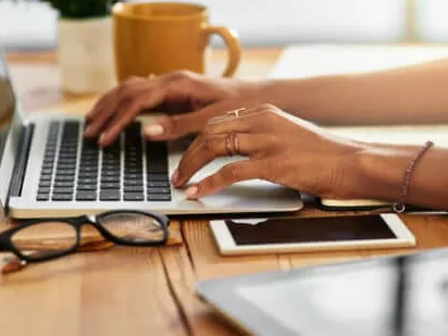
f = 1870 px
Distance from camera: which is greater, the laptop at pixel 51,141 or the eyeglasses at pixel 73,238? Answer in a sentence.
Seen from the camera, of the laptop at pixel 51,141 and the eyeglasses at pixel 73,238 the further one is the laptop.

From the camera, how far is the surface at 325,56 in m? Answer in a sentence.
Seen from the camera, the surface at 325,56 lies at a depth of 1.86m.

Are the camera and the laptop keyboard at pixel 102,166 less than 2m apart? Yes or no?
yes

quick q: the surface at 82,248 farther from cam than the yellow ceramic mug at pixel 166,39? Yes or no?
no

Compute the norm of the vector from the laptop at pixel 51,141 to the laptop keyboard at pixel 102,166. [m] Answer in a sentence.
The distance from the laptop at pixel 51,141 to the laptop keyboard at pixel 102,166 is 0.10m.

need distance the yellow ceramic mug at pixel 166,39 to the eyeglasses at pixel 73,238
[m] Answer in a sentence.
The yellow ceramic mug at pixel 166,39 and the eyeglasses at pixel 73,238 are 0.42m apart.

